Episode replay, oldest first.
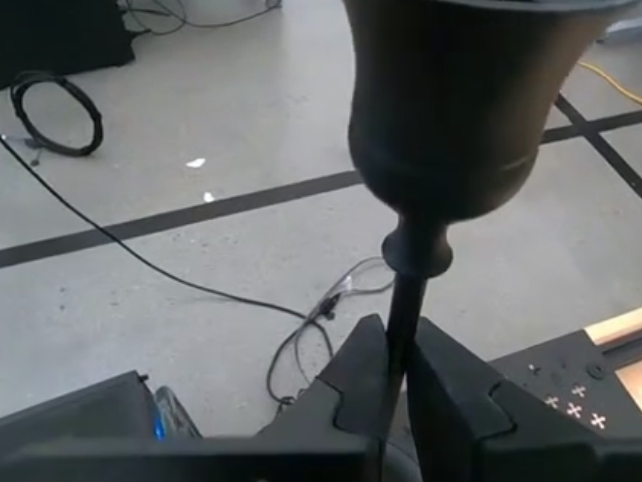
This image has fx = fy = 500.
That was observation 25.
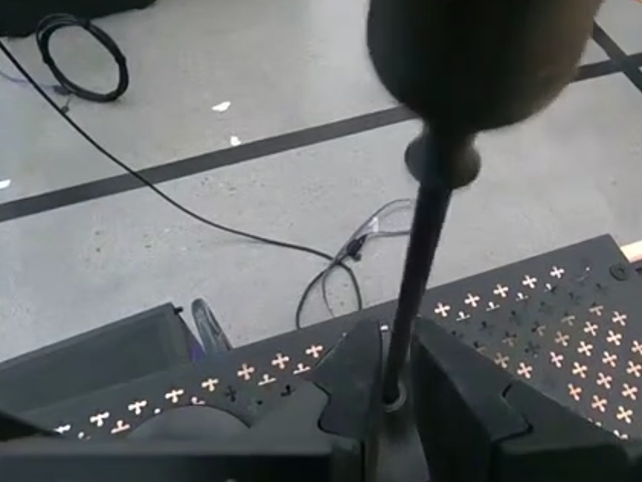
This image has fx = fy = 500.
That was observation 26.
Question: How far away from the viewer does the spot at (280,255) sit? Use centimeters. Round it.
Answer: 140 cm.

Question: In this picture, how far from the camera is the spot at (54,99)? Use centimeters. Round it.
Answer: 177 cm.

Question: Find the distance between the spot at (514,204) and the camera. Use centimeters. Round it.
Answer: 146 cm.

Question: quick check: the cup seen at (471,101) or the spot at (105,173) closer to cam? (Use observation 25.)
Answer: The cup seen at (471,101).

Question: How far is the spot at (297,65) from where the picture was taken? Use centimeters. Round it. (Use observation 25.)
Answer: 211 cm.

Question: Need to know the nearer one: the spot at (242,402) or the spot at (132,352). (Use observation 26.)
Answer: The spot at (242,402).

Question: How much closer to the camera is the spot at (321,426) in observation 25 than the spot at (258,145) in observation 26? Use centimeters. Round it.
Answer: 156 cm.

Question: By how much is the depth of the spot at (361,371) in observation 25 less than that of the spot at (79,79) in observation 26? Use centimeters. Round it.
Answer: 171 cm.

